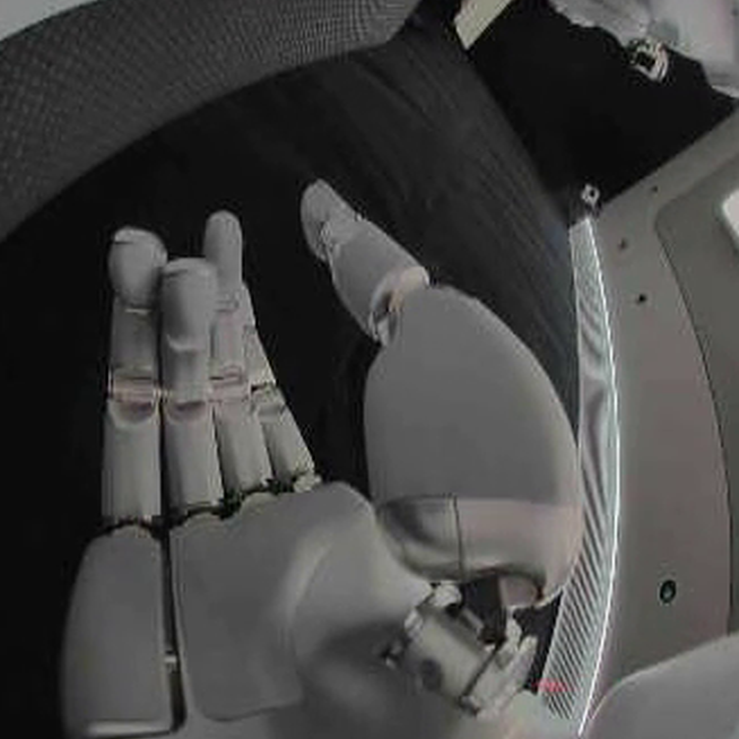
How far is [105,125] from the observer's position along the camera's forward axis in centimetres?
14.4

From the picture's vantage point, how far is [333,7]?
286 mm

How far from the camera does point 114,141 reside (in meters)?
0.17

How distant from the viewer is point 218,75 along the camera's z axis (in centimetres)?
22.5

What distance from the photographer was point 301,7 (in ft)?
0.79

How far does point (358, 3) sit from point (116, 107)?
385 millimetres

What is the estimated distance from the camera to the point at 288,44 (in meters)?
0.28

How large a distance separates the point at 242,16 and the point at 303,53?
178 mm

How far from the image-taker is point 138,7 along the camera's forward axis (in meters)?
0.10

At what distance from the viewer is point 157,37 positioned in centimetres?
12.8

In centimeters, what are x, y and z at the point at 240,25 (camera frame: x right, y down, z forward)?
(-11.6, -26.2, 19.3)

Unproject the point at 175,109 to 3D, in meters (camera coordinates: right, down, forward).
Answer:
(-0.186, -0.200, 0.207)

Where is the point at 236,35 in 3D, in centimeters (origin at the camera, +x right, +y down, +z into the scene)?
(-12.2, -25.8, 19.8)

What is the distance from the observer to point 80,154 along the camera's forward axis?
0.14 meters
